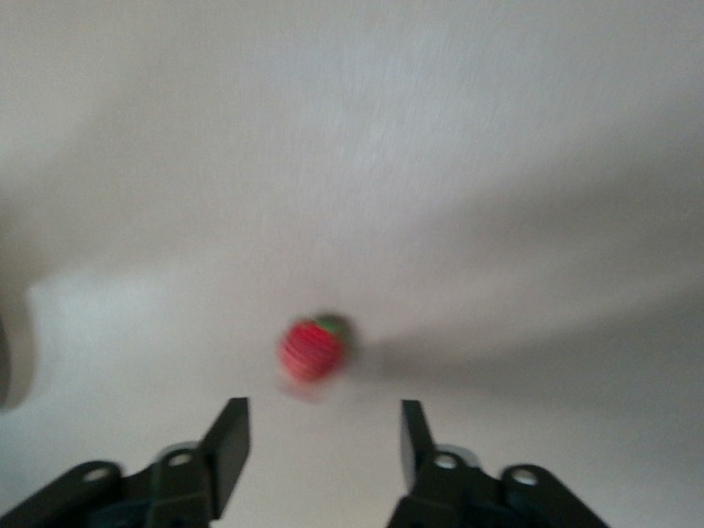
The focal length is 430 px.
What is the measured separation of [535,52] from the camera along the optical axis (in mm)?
151

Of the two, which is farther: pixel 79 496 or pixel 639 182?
pixel 639 182

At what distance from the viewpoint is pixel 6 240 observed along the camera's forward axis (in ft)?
0.909

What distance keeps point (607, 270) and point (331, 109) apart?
5.03 inches

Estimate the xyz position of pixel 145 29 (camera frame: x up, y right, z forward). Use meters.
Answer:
(0.113, -0.100, 0.202)

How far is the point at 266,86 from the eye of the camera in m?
0.189

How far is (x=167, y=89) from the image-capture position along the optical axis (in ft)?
0.677

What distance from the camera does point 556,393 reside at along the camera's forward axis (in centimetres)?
17.8

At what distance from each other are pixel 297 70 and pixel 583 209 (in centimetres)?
12.9

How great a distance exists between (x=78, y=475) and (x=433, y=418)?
0.144 m

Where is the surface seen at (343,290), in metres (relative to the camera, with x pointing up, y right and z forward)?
(-0.012, -0.005, 0.200)

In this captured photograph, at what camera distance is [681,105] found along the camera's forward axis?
14.1 centimetres

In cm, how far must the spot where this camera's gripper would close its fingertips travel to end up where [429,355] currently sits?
5.7

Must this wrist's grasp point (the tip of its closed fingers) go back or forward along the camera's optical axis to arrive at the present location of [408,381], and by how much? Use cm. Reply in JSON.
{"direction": "forward", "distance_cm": 3.7}

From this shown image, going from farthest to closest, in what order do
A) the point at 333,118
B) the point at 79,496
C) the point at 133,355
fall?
the point at 133,355 → the point at 333,118 → the point at 79,496

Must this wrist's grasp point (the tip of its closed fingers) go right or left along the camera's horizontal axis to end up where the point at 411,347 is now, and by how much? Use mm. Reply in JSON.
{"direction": "right", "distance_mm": 37}

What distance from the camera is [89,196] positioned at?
0.242m

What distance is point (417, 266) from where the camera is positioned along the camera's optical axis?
0.186 meters

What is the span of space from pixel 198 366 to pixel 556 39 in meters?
0.233

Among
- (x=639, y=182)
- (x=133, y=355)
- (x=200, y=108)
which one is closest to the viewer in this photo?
(x=639, y=182)

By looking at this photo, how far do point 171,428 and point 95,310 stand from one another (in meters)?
0.088

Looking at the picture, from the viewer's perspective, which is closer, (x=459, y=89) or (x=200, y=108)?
(x=459, y=89)

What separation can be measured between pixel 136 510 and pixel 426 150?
151 millimetres

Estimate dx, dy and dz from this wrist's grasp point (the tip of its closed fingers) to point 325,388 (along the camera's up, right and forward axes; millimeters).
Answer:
(-3, -4, 54)

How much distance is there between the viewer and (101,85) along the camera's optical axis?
219 millimetres

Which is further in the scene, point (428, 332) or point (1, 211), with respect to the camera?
point (1, 211)

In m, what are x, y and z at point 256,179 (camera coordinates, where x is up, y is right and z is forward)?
(0.041, -0.046, 0.201)
